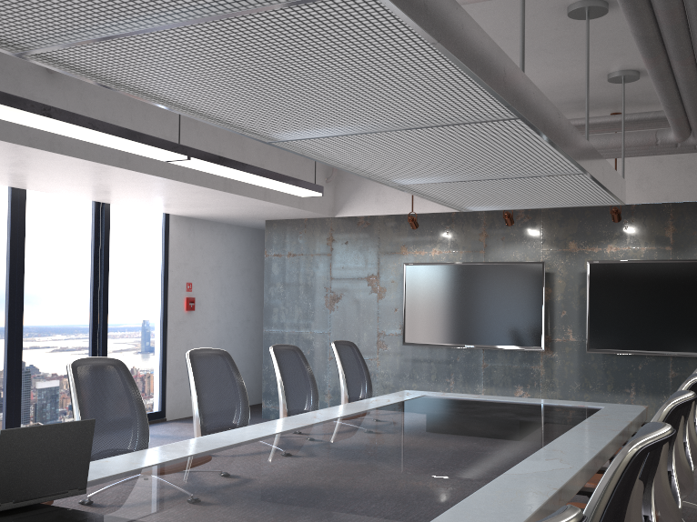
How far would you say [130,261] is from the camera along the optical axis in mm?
9371

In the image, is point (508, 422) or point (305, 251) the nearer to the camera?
point (508, 422)

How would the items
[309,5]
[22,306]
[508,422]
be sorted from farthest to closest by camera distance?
[22,306], [508,422], [309,5]

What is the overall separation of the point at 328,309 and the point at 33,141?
4.86 meters

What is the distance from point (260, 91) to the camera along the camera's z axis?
10.8 ft

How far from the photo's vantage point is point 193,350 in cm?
502

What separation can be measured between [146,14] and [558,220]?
22.7 feet

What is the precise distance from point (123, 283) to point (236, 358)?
8.21ft

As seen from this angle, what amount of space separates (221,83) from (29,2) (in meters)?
0.94

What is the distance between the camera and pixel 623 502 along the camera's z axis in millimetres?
2186

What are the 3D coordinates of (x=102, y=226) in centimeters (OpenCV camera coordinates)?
(-276, -38, 898)

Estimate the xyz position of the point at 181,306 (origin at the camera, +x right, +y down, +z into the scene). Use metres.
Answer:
(-2.12, 0.58, 10.16)

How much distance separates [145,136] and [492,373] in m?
5.17

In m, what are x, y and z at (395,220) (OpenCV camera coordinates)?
(0.55, -0.48, 9.57)

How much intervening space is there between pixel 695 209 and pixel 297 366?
4.67 m

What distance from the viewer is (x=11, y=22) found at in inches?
98.5

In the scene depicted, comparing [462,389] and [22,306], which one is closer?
[22,306]

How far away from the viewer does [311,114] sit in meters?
3.67

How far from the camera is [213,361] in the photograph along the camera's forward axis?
16.6 ft

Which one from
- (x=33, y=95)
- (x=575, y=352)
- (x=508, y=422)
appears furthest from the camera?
(x=575, y=352)

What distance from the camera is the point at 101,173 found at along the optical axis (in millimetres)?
6777

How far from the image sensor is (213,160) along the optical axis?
5.86 m

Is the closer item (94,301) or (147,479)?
(147,479)
